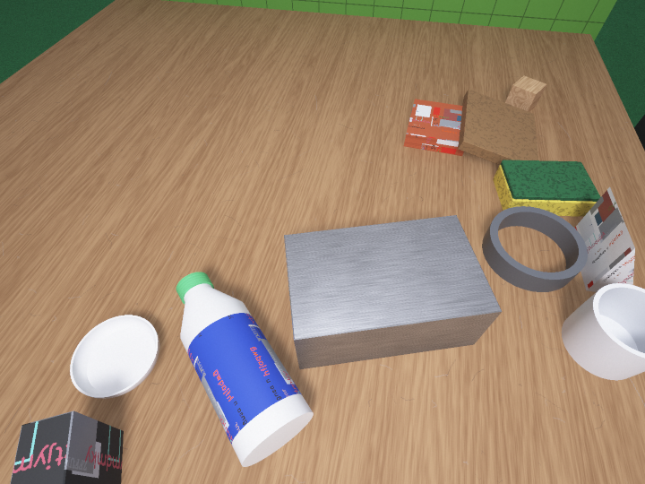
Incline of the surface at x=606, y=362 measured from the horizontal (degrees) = 89
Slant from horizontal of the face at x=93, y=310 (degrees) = 0
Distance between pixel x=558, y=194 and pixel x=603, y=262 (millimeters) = 88
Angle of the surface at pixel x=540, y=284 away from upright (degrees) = 0
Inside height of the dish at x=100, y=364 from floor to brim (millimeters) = 13
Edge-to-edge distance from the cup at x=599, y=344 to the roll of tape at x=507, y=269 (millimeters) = 25
